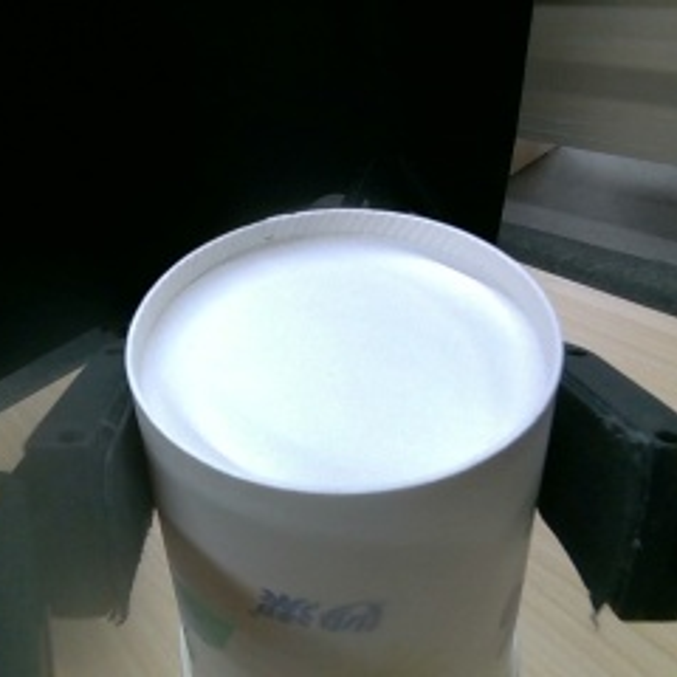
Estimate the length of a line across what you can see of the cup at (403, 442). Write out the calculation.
Real size ≈ 4.8 cm
Endpoints: (145, 442), (545, 442)
Apparent size = 545 - 145 = 400 px
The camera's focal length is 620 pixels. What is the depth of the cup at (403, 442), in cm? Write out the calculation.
Depth = focal length × real size / apparent size = 620 × 4.8 / 400 = 7.4 cm
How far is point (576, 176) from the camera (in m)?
1.97
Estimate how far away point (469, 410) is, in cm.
7.3
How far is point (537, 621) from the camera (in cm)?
28.5
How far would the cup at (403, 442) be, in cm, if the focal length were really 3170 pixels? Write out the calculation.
Depth = focal length × real size / apparent size = 3170 × 4.8 / 400 = 38.0 cm
